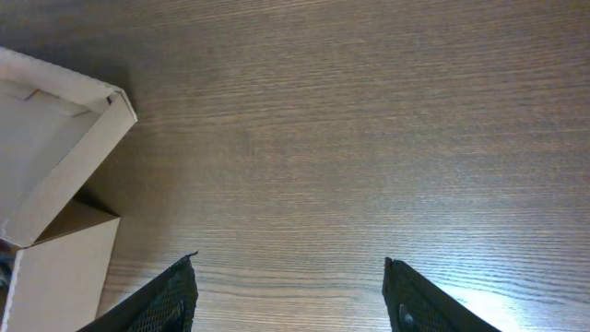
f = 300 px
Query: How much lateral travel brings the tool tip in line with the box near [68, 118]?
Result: Left: 22.4cm
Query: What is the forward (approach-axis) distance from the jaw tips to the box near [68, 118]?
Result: 21.4cm
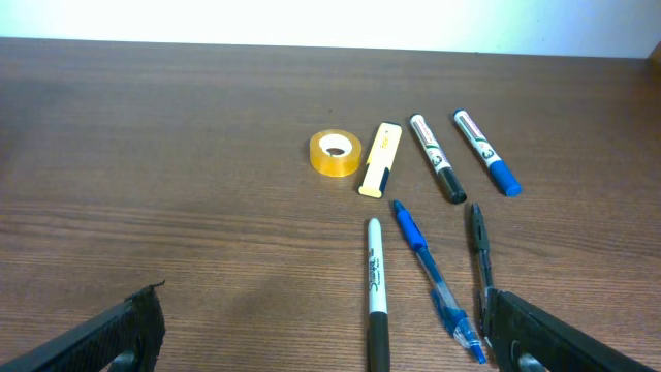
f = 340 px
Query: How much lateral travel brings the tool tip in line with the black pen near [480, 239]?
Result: Right: 12.5cm
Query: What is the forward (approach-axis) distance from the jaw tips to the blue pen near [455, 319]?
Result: 9.7cm
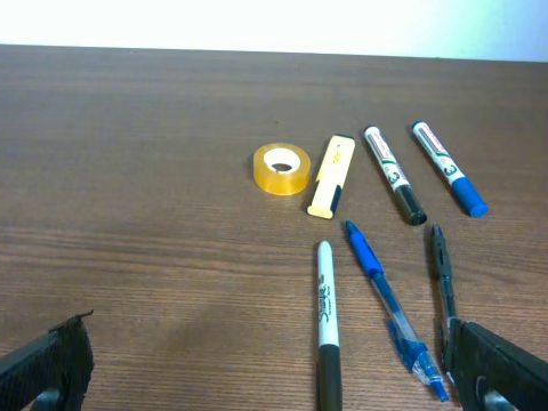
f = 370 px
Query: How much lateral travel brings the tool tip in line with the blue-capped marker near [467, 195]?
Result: Right: 17.1cm
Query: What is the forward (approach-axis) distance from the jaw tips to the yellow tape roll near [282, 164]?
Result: 27.4cm
